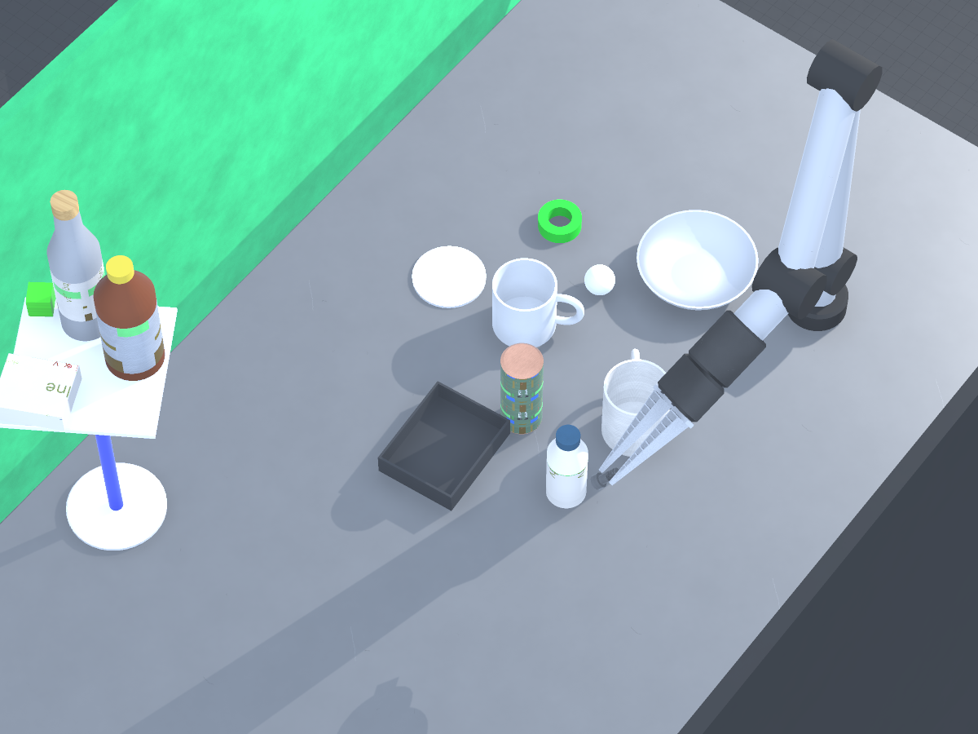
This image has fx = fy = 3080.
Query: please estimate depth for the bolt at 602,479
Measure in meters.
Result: 3.62
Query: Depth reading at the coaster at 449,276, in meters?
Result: 4.00
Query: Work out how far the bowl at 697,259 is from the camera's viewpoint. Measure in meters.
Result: 4.02
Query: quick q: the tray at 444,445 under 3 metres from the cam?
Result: no
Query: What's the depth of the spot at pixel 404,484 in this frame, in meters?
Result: 3.83
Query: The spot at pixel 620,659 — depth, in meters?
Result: 3.70
